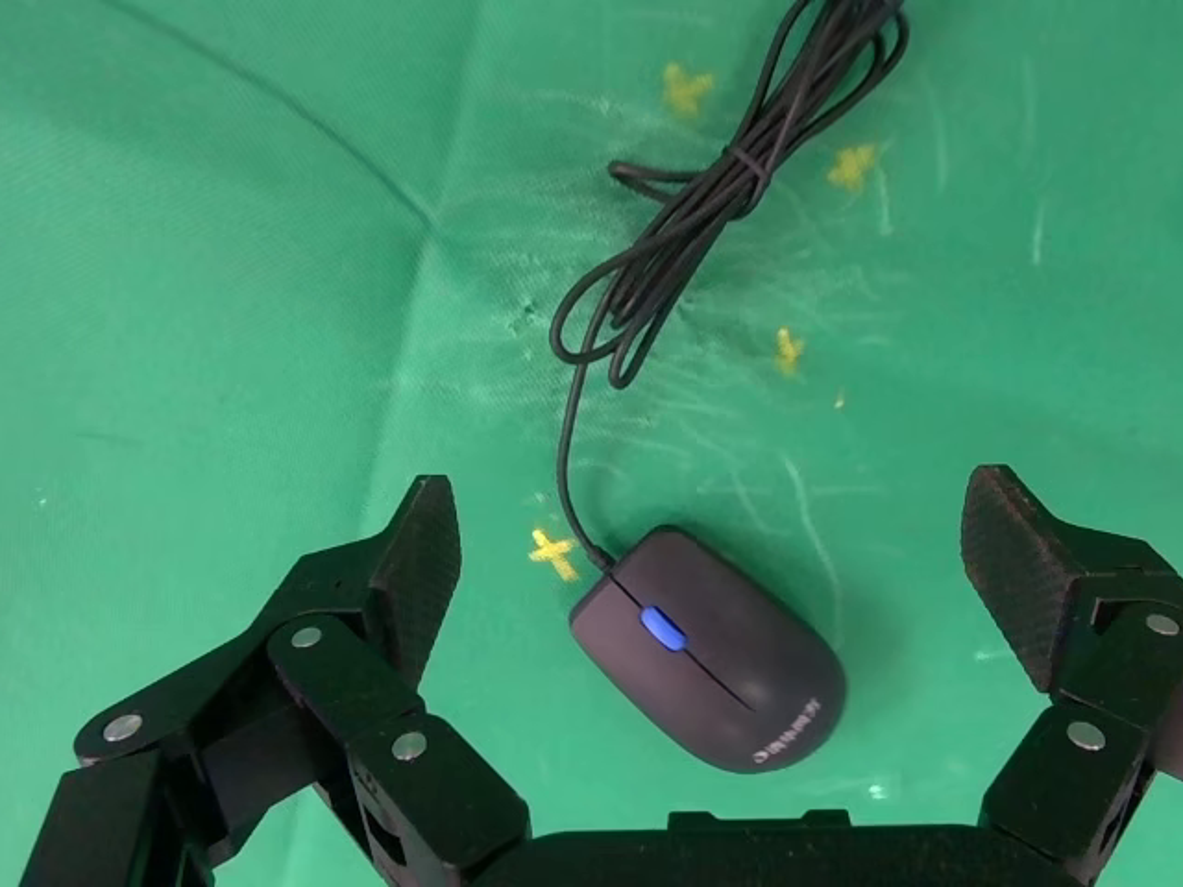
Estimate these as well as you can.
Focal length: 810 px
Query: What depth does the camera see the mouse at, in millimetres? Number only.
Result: 276
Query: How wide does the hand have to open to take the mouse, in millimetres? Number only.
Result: 61
